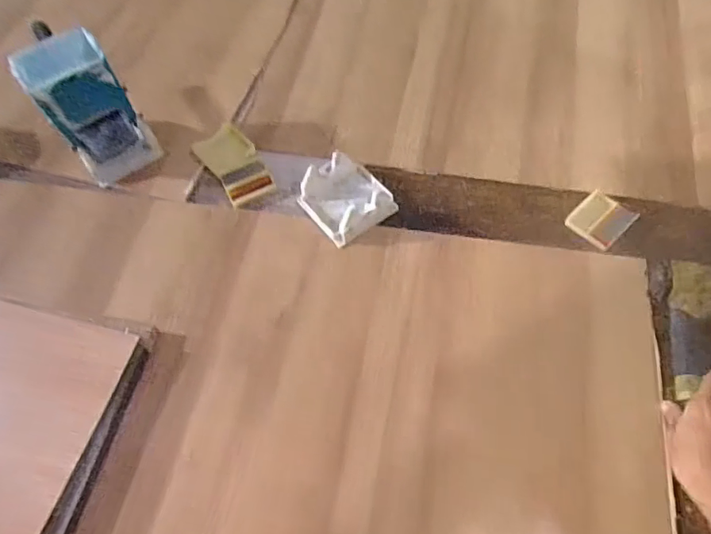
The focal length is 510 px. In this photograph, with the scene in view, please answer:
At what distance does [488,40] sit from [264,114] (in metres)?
0.398

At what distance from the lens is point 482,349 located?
0.607 m

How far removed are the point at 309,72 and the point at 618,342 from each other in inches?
23.73

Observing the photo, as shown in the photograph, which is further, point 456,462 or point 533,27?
point 533,27

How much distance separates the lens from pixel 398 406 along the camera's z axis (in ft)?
1.909

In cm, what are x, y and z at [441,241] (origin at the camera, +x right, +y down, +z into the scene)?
(11.6, -3.4, 68.1)

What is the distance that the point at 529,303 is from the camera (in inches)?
24.80

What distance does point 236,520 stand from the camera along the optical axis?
533 millimetres

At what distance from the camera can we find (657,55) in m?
0.808

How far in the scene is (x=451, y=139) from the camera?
0.764m

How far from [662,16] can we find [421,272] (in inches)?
24.49

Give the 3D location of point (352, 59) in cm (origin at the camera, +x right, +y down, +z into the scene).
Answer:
(-0.5, -34.2, 83.5)

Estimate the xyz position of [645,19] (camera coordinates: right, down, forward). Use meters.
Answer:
(0.480, -0.409, 0.837)

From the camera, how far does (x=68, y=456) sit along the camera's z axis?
0.533 m

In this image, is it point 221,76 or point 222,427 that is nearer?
point 222,427

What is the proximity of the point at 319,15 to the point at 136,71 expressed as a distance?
0.317m

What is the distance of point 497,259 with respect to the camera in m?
0.659

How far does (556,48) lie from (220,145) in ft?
1.863

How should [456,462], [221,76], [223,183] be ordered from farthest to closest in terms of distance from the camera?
1. [221,76]
2. [223,183]
3. [456,462]

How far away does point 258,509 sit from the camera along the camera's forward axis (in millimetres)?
538

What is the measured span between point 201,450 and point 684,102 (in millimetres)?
836

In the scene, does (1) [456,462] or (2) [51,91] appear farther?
(2) [51,91]

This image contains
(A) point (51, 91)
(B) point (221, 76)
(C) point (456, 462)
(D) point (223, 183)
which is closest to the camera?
(C) point (456, 462)
